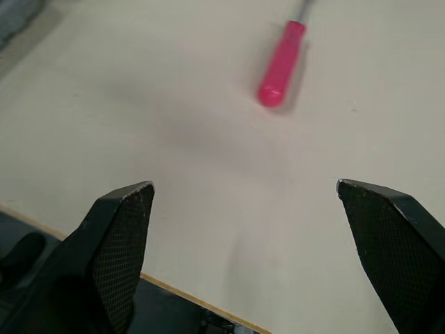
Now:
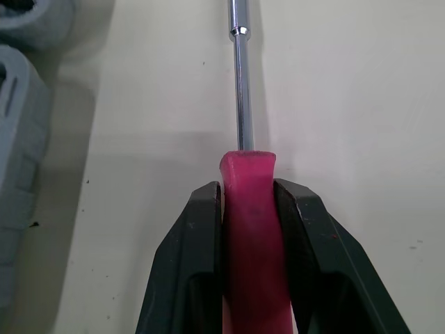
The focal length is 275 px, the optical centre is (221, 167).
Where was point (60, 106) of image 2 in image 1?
[47, 15]
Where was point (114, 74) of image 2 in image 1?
[83, 14]
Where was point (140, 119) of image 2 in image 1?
[83, 37]
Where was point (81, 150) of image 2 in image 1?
[45, 37]
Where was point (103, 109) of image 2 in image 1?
[67, 26]
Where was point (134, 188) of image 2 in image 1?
[60, 63]
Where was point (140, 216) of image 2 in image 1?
[54, 75]
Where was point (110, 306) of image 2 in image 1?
[14, 103]
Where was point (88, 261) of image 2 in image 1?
[17, 81]
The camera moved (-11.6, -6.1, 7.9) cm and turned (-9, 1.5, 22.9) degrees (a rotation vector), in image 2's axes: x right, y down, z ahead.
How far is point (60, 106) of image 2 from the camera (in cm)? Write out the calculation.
Match in image 1: (47, 15)
Lens distortion: small
Without the rotation = (47, 15) rotated by (9, -1.5, -22.9) degrees = (-38, 44)
Parallax in x = -38 - 60 = -98 px
Pixels from centre = -38 - 221 = -259 px
Depth = (focal length * move right - pixels from centre * move ahead) / parallax = (275 * (-11.6) - (-259) * 7.9) / (-98) = (-3190 - (-2046.1)) / (-98) = -1143.9 / (-98) = 11.7 cm
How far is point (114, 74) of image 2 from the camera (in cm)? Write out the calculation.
Match in image 1: (83, 14)
Lens distortion: small
Without the rotation = (83, 14) rotated by (9, -1.5, -22.9) degrees = (-2, 28)
Parallax in x = -2 - 114 = -116 px
Pixels from centre = -2 - 221 = -223 px
Depth = (focal length * move right - pixels from centre * move ahead) / parallax = (275 * (-11.6) - (-223) * 7.9) / (-116) = (-3190 - (-1761.7)) / (-116) = -1428.3 / (-116) = 12.3 cm
